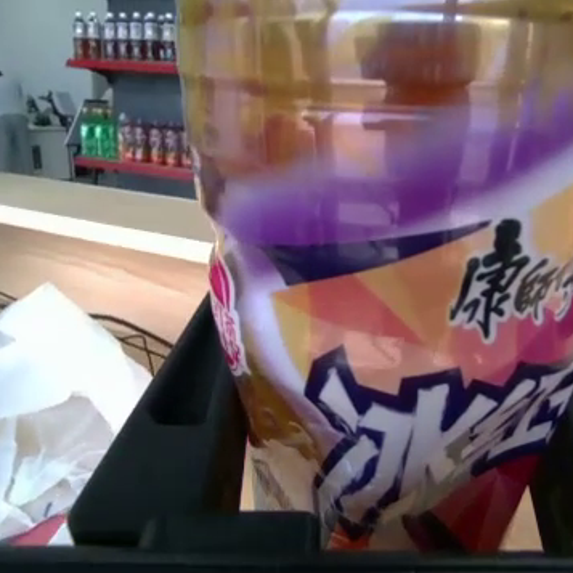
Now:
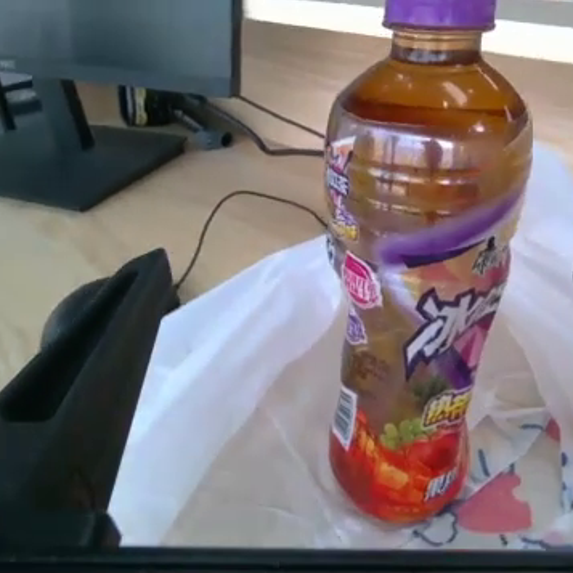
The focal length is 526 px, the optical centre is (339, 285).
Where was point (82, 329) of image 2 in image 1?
on the gripper
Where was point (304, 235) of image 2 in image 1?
out of view
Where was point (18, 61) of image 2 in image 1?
out of view
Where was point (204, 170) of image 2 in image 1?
out of view
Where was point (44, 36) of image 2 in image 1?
out of view
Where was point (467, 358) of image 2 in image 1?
moved
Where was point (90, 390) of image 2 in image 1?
on the gripper
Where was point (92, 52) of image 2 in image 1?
out of view
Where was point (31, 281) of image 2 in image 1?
out of view
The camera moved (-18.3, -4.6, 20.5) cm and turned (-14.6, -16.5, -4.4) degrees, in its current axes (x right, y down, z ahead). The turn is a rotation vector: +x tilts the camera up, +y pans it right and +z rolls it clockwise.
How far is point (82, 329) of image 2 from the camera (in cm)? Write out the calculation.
Same point in image 1: it moves with the camera, so can't triangulate
Depth by eye ≈ 9.2 cm
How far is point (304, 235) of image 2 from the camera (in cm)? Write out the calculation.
Same point in image 1: out of view, so can't triangulate
Depth by eye ≈ 41.4 cm
